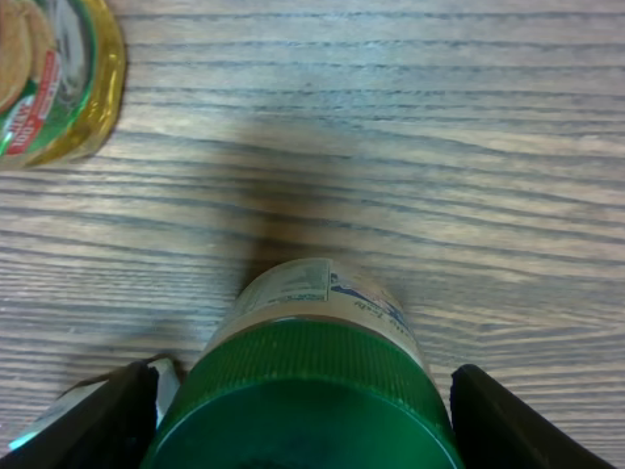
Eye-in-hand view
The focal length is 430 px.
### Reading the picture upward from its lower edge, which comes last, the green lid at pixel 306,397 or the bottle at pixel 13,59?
the bottle

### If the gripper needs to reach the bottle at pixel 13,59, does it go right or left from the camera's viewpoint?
left

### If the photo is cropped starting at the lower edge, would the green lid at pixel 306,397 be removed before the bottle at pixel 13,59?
yes

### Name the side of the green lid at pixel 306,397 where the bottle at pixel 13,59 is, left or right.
left

